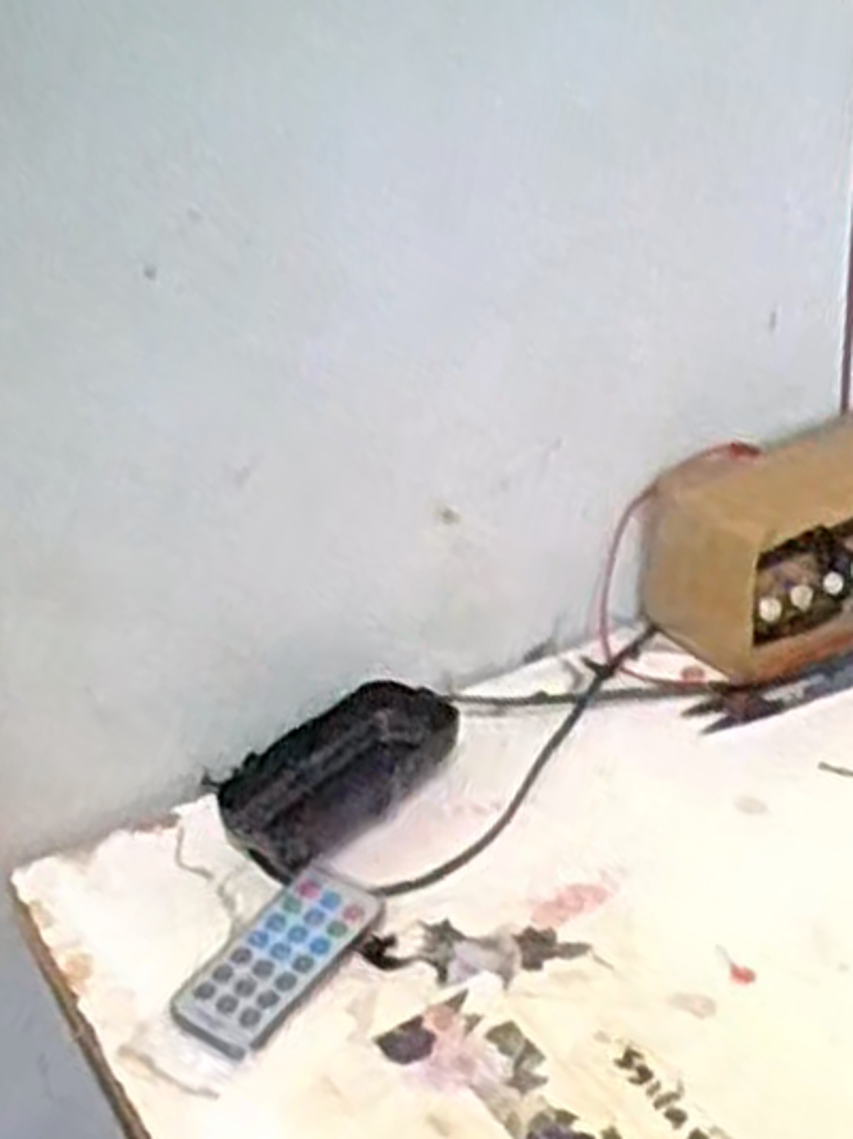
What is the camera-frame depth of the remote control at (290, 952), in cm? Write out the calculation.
Edges: (197, 1040), (354, 884)
Real size across the view ≈ 8.2 cm
Size in the image = √((354 - 197)² + (1040 - 884)²) = 221 px
Focal length ≈ 1590 px
Distance from the camera = focal length · real size / size in the image = 1590 · 8.2 / 221 = 59.0 cm
